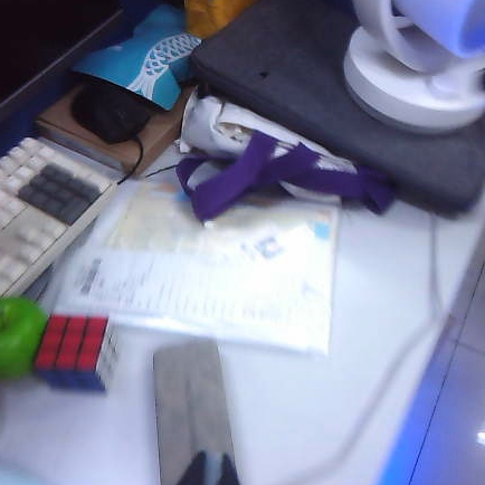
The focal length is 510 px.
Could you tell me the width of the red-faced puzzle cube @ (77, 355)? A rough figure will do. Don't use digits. seventy-one millimetres
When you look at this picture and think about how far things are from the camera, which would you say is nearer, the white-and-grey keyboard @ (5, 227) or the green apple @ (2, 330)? the green apple
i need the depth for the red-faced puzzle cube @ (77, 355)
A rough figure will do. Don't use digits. four hundred sixty-seven millimetres
